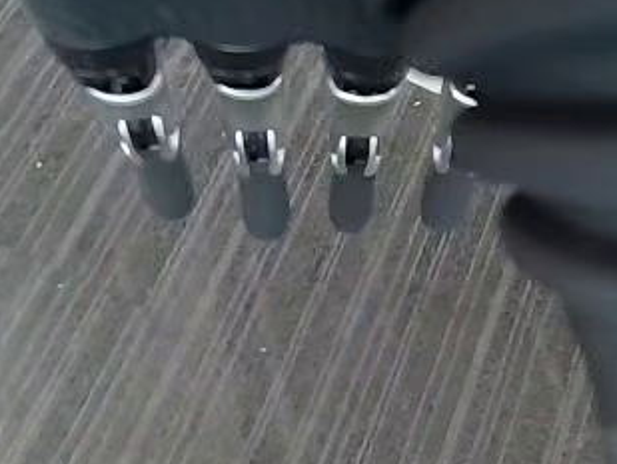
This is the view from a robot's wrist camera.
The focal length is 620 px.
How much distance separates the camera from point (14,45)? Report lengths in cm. 80.2 centimeters.
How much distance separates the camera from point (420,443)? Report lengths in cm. 62.6 centimeters.
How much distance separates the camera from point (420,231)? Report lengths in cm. 73.8 centimeters.
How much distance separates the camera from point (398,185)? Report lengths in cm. 76.3 centimeters.
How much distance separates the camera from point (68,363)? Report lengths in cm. 64.8 centimeters.
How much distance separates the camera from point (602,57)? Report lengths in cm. 5.2 centimeters.
